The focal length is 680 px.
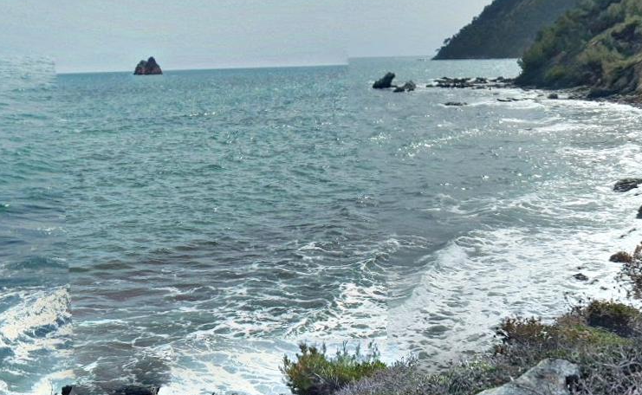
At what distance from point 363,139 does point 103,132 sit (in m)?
20.0

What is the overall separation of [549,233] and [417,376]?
41.0 ft

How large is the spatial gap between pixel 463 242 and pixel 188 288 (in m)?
7.98

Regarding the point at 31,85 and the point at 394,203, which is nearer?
the point at 394,203

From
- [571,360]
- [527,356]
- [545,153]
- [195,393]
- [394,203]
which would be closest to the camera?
[571,360]

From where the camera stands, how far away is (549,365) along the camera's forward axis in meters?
5.81

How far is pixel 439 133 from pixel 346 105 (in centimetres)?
3139

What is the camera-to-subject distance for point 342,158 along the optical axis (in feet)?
120

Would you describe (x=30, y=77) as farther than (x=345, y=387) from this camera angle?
Yes

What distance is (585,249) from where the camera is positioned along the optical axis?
17.8 m

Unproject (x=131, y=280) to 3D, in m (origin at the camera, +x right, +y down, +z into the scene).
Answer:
(-4.63, 2.01, 16.04)

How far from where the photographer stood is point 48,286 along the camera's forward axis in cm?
1588

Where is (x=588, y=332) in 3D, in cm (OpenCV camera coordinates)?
(363, 185, 955)

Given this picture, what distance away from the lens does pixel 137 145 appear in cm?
4205

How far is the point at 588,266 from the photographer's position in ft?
53.3

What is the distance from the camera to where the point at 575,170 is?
98.2 ft

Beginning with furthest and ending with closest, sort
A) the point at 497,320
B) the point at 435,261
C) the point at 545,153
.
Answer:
the point at 545,153, the point at 435,261, the point at 497,320

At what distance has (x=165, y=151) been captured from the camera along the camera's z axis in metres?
40.2

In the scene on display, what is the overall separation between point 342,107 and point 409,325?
2409 inches

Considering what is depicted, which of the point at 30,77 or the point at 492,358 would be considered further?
the point at 30,77

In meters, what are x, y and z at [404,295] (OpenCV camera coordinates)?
(1.81, 2.19, 15.11)

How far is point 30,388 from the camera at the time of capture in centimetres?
1141

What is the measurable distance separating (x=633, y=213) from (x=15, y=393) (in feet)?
58.7
